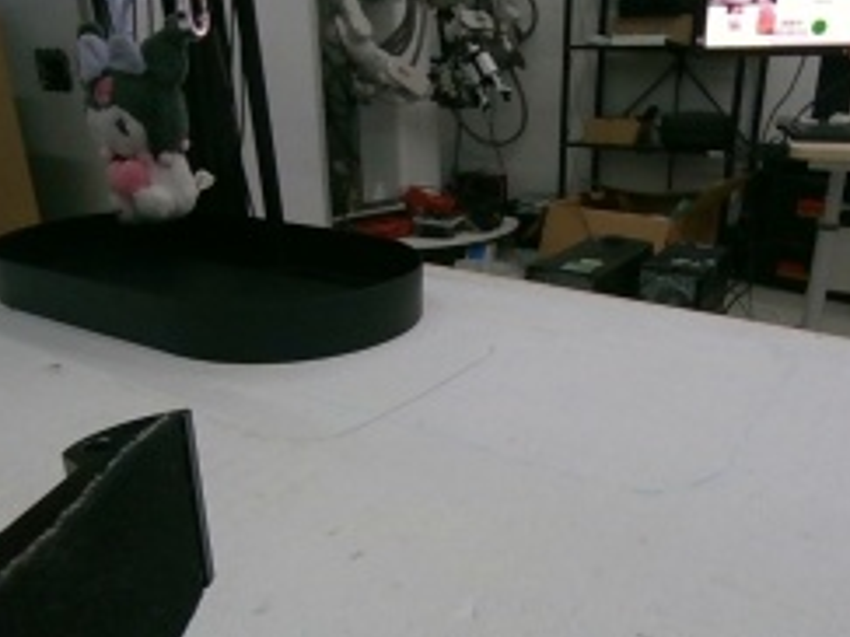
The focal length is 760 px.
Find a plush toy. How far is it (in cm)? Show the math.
Position in the image: (134, 71)
Endpoints: (136, 44), (158, 218)
Size in pixels = sqrt((158 - 136)**2 + (218 - 44)**2) = 175 px
Physical size ~ 10.5 cm
Depth = focal length * physical size / size in pixels = 760 * 10.5 / 175 = 45.6 cm
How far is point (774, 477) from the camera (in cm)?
26.3
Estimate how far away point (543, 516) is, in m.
0.241
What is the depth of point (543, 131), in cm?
311.2
